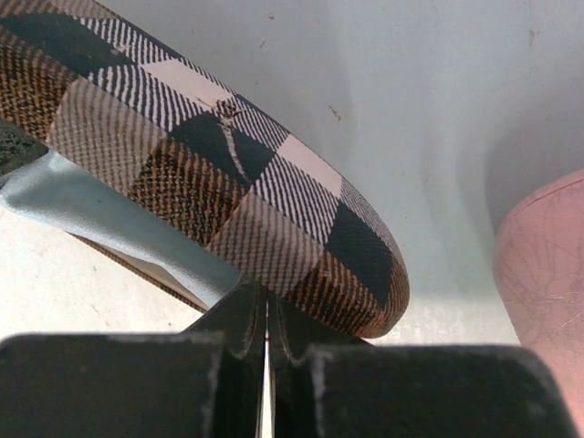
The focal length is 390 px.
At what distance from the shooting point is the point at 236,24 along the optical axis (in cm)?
13.1

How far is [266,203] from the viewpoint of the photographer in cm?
7.8

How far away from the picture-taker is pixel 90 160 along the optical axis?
0.229ft

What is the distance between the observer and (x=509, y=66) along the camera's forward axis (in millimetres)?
119

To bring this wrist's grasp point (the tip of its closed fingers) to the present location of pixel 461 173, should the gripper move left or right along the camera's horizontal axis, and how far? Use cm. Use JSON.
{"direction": "right", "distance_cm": 6.5}

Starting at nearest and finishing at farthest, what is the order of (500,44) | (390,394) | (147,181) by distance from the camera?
(390,394), (147,181), (500,44)

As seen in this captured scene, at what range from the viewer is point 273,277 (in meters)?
0.08

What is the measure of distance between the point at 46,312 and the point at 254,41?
164 mm

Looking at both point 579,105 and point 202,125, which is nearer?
point 202,125

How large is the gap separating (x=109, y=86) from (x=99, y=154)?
0.01m

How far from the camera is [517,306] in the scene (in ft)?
0.37

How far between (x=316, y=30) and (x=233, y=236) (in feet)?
0.27

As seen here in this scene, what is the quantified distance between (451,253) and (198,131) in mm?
100

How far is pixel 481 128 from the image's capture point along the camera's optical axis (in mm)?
126

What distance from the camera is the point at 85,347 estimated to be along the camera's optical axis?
3.2cm

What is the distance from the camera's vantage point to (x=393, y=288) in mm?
93

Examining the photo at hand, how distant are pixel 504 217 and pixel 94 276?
0.552 ft

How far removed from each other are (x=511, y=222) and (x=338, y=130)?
6.0 cm

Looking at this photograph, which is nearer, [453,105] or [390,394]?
[390,394]

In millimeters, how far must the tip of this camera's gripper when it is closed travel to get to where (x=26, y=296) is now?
132

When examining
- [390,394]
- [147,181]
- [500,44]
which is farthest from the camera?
[500,44]

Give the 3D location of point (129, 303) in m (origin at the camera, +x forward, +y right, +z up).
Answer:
(0.176, -0.075, -0.039)

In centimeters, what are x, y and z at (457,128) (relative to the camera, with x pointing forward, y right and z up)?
(12.7, 5.2, 2.9)

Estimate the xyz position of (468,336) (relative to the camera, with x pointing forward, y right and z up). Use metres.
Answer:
(0.146, 0.064, -0.043)

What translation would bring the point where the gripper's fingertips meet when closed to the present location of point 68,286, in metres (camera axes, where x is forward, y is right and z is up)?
(0.032, -0.097, -0.015)

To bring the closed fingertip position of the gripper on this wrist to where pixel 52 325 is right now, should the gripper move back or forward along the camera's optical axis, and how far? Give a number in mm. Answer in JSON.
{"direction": "forward", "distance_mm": 42}
